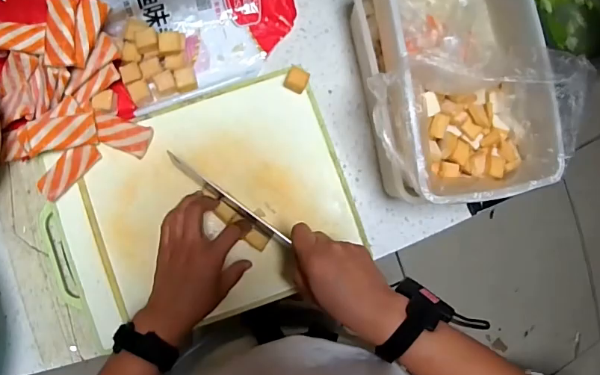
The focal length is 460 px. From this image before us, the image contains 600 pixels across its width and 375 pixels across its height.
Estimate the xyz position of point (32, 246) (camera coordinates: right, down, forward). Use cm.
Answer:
(-33.9, 7.8, 51.4)

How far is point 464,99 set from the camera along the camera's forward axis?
0.519 metres

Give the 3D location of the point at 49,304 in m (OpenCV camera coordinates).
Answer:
(-0.313, 0.152, 0.509)

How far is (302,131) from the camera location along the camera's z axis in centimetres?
56.5

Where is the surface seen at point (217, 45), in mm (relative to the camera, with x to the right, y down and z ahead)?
(-106, -187, 580)

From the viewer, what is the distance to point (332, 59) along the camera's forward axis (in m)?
0.604

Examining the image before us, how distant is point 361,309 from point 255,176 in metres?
0.216

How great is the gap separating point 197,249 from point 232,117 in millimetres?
180

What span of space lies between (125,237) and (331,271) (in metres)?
0.253

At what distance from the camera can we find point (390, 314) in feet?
1.371

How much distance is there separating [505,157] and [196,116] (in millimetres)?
384

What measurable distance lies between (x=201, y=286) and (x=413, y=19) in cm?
38.6

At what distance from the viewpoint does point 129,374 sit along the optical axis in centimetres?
38.6

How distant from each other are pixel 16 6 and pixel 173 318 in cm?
40.9

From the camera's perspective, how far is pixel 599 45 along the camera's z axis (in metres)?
0.701

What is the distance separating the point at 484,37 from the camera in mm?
528

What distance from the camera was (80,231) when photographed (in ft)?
1.670

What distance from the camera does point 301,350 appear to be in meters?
0.435
